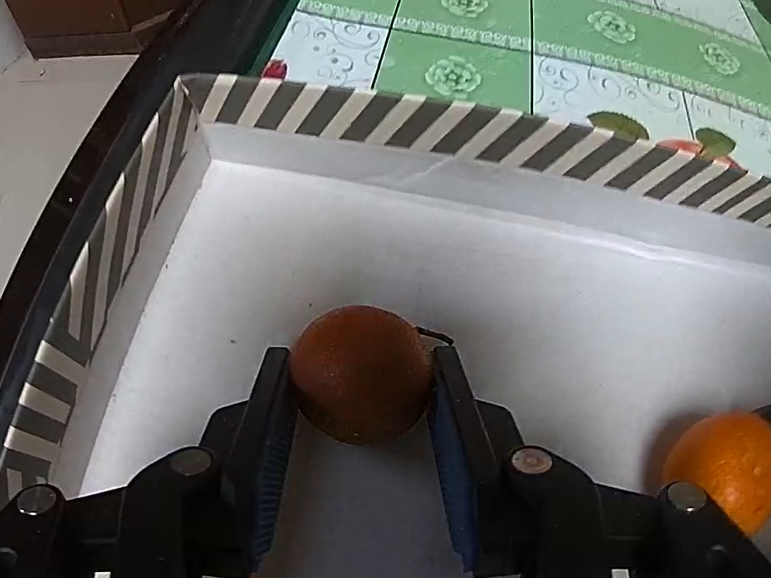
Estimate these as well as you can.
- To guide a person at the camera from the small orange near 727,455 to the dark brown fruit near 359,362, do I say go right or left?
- left
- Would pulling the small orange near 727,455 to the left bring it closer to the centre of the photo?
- yes
